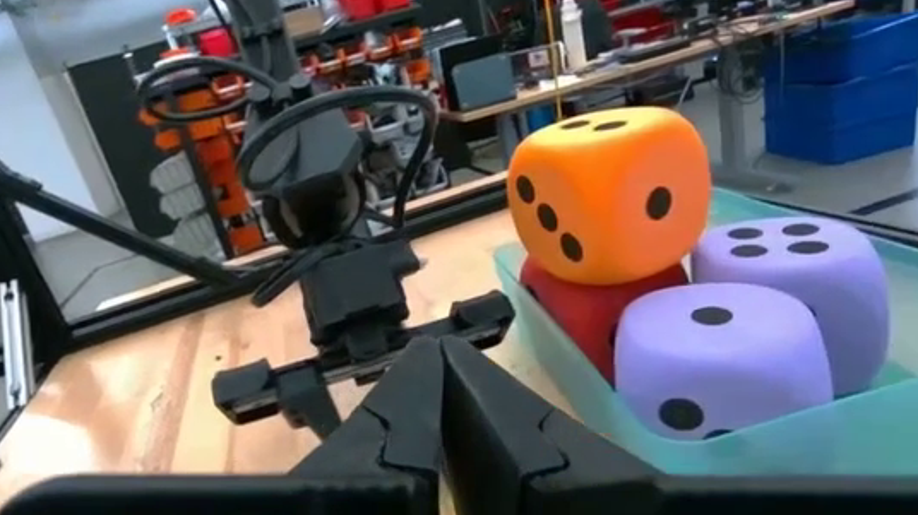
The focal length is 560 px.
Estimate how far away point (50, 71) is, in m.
4.446
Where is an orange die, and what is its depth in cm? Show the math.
Pixel: (608, 170)
Opposite edges: (513, 217), (709, 177)
Size in the image = sqrt((709 - 513)**2 + (217 - 177)**2) = 200 px
True size ~ 10.5 cm
Distance = focal length * true size / size in the image = 560 * 10.5 / 200 = 29.4 cm
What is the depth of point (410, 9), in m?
2.090
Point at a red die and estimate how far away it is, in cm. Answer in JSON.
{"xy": [586, 307], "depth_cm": 30.1}
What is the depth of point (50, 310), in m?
0.657
